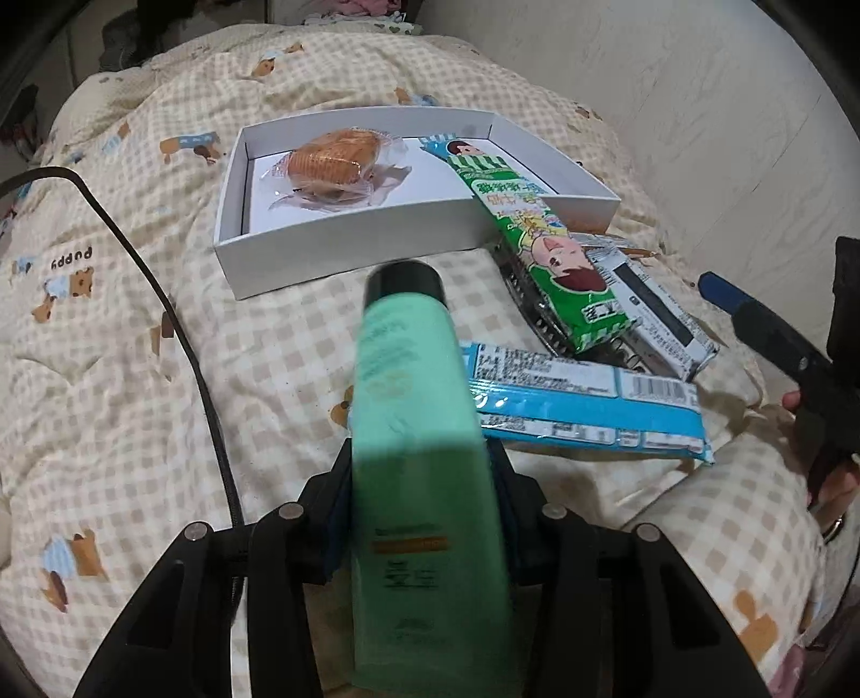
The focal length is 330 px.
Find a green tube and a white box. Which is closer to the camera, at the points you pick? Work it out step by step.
Green tube: pixel (431, 597), depth: about 7.0 cm
White box: pixel (285, 246), depth: about 13.8 cm
Compare the depths: 7.0 < 13.8
Closer: green tube
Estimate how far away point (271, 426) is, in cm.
11.3
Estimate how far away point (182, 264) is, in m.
0.165
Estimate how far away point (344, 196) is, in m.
0.196
